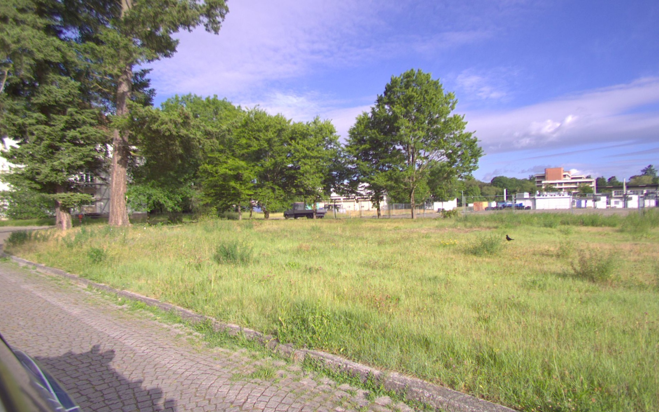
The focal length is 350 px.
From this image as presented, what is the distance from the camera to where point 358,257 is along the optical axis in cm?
944

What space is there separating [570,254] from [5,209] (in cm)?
6060

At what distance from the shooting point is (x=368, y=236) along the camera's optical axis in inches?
616

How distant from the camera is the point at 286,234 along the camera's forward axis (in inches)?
621

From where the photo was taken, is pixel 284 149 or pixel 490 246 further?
pixel 284 149

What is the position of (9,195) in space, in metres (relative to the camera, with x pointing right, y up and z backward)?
(-36.03, 1.14, -38.61)

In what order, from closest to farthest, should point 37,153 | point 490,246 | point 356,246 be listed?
point 490,246 < point 356,246 < point 37,153

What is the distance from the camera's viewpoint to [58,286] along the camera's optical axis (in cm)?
741

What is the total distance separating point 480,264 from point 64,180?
66.2 ft

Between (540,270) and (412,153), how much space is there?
23.6 meters

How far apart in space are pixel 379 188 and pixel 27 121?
2143 cm

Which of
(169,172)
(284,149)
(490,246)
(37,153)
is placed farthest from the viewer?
(284,149)

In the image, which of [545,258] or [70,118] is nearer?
[545,258]

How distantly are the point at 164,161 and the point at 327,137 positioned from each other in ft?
48.7

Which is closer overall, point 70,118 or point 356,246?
point 356,246

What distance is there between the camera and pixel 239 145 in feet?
114

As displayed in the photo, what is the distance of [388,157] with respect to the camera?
1044 inches

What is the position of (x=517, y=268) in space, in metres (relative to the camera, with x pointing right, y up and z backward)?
(4.28, -1.38, -8.10)

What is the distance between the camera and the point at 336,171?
32.5 metres

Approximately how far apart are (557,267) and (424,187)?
18.5 meters

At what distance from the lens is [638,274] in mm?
6970

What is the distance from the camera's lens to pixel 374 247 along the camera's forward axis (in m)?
11.6

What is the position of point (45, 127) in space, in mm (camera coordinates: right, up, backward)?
(-14490, 3870, -17500)
